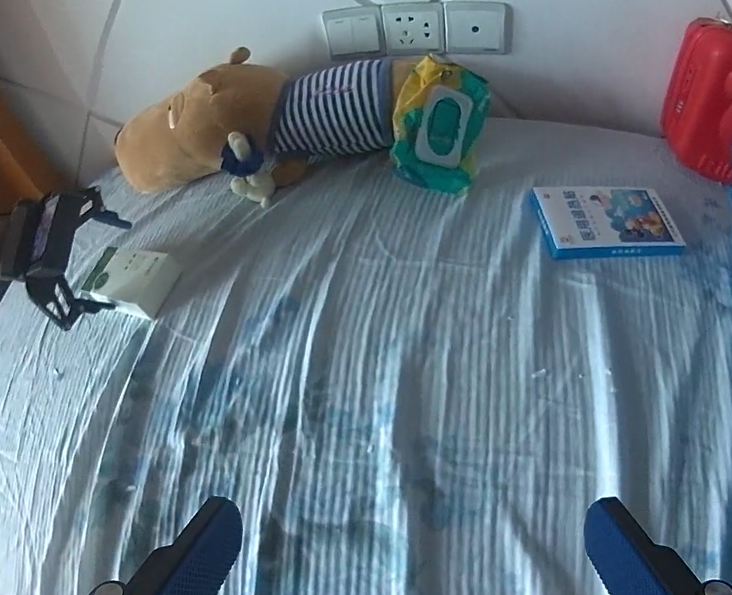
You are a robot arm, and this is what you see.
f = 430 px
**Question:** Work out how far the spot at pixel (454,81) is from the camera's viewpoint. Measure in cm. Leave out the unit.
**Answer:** 45.9

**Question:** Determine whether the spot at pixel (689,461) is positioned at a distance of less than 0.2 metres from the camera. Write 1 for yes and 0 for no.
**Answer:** 0

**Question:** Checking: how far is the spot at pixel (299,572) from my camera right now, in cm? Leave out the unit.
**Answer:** 29.9

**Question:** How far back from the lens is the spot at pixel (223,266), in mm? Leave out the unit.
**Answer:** 508

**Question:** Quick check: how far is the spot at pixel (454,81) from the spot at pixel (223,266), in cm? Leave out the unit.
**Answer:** 34.7

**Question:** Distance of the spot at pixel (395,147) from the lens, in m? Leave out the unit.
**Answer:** 0.464

